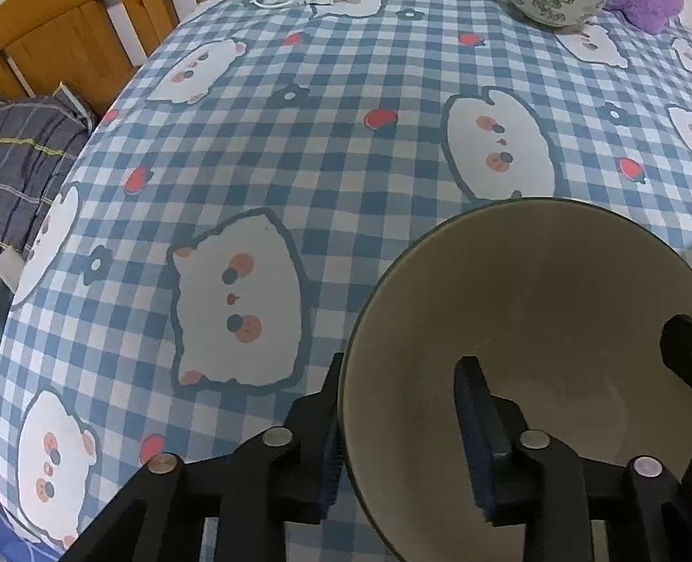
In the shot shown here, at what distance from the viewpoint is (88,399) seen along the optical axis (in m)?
0.187

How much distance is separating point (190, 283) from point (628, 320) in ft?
0.707

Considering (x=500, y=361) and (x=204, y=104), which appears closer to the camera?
(x=500, y=361)

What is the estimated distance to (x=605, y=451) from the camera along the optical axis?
0.109 meters

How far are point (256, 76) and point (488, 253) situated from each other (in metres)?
0.262

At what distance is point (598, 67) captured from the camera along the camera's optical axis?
0.261m

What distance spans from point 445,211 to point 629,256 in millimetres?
118

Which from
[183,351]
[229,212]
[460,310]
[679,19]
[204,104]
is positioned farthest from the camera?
[679,19]

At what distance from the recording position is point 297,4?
335 mm

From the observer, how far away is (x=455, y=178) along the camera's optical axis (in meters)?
0.221

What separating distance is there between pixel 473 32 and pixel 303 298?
29.1 centimetres

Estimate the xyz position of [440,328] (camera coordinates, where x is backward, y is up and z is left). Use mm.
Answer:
(-118, -15, -29)

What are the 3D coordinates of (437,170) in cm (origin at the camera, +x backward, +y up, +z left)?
(-22.4, 6.7, -5.5)

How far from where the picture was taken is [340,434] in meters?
0.079

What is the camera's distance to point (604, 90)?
9.79 inches

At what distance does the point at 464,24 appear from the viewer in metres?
0.297

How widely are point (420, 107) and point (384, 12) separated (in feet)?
0.522

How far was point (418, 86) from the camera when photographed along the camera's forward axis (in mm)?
259

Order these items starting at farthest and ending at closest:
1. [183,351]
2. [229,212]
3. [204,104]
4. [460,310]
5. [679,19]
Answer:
[679,19]
[204,104]
[229,212]
[183,351]
[460,310]

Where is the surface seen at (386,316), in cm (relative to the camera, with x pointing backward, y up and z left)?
(-9.4, -0.9, -1.0)

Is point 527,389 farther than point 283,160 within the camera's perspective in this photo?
No

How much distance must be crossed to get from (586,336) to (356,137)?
18.6 centimetres

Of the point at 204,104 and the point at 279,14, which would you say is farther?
the point at 279,14
